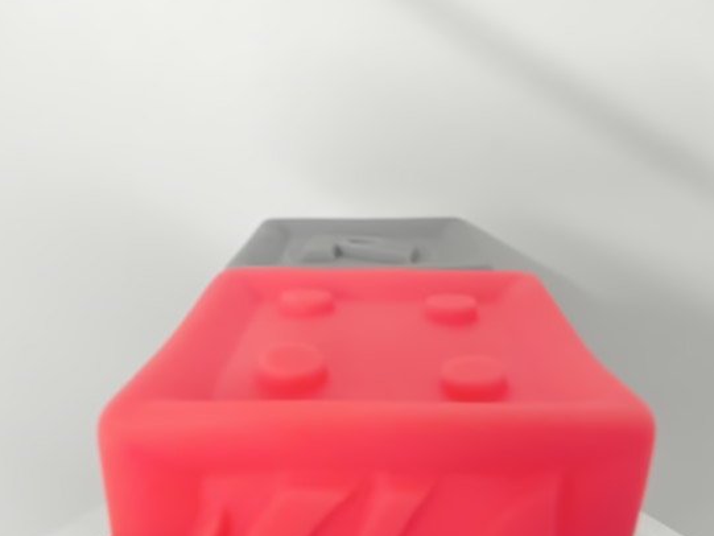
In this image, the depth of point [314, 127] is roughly 175 mm.
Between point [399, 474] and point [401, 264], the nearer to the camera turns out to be point [399, 474].
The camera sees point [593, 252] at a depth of 181 mm.
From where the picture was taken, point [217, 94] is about 174 mm away.
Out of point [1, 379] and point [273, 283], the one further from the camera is point [1, 379].
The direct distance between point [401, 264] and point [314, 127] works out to 52 mm.
